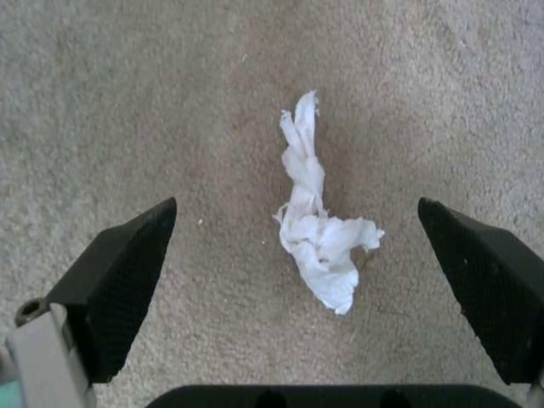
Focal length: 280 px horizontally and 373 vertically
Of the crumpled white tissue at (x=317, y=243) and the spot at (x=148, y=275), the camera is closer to the spot at (x=148, y=275).
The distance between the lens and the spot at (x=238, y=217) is 0.171 m.
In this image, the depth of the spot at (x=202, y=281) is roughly 0.171 m.
